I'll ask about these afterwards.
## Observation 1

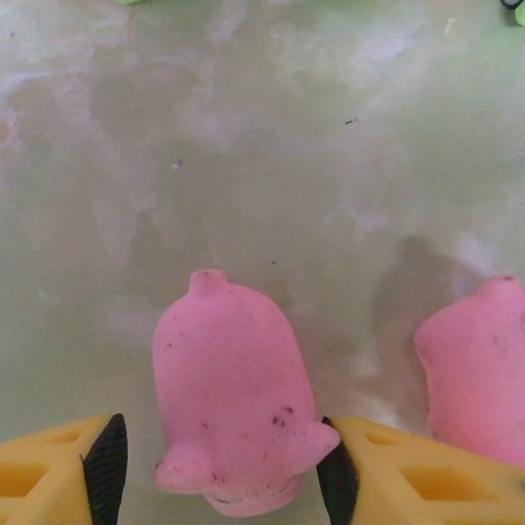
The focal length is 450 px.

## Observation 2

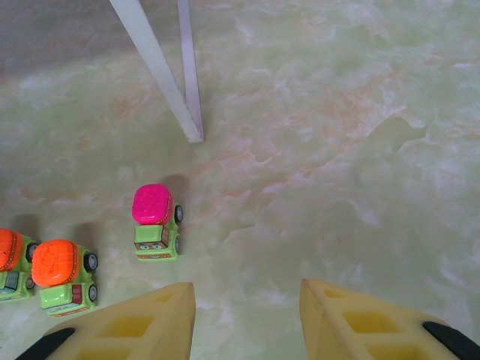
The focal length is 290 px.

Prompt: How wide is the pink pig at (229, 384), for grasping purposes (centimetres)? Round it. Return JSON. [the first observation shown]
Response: {"estimate_cm": 3}

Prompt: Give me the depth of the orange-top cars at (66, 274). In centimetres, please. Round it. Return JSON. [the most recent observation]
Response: {"estimate_cm": 19}

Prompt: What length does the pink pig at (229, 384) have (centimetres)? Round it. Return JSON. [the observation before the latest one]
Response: {"estimate_cm": 5}

